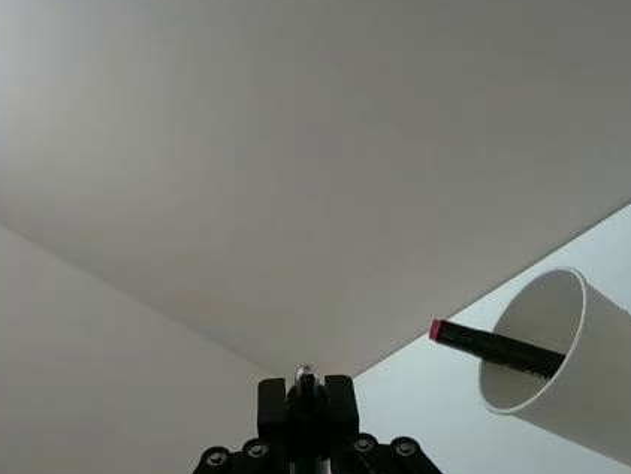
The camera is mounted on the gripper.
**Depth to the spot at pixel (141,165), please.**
The camera is 72.4cm from the spot at pixel (141,165).

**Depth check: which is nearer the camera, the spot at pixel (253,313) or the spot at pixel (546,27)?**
Pretty sure it's the spot at pixel (546,27).

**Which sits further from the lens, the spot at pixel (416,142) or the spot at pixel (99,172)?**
The spot at pixel (99,172).

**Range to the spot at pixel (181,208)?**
77.2cm from the camera.

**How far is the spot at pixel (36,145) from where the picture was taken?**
About 77.3cm from the camera.

